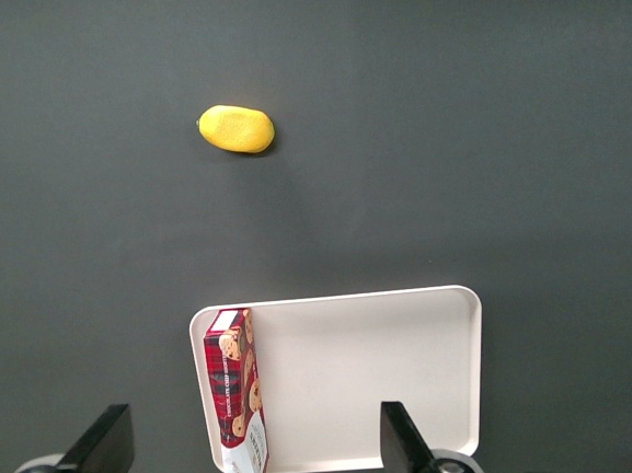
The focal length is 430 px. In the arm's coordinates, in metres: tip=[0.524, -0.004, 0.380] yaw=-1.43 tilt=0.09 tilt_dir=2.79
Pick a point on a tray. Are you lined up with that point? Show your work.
Tray: pixel (369, 373)
Going straight down, the gripper lands at: (286, 235)
Error right in the image ≈ 0.111 m
Error up in the image ≈ -0.189 m
Image right, in the arm's axes = (cos(yaw), sin(yaw)) = (cos(-1.43), sin(-1.43)) = (0.140, -0.990)
Image up, in the arm's axes = (-sin(yaw), cos(yaw)) = (0.990, 0.140)
Move = error right × image right + error up × image up = 0.111 × (0.140, -0.990) + (-0.189) × (0.990, 0.140) = (-0.172, -0.136) m
New position = tip + move = (0.524, -0.004) + (-0.172, -0.136) = (0.352, -0.140) m
Length of the move = √((-0.172)² + (-0.136)²) = 0.219 m
Lined up (within 0.02 m)? 0.219 ≥ 0.02, so no
